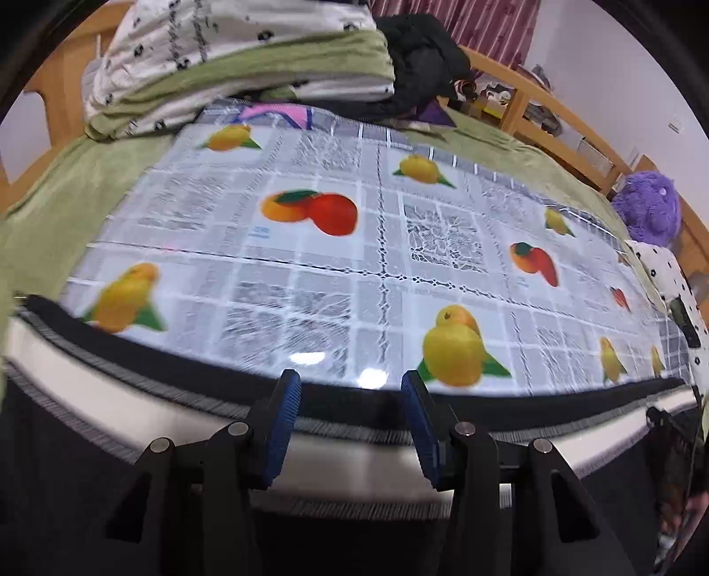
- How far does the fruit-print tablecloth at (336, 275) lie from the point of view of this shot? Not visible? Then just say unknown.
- about 0.194 m
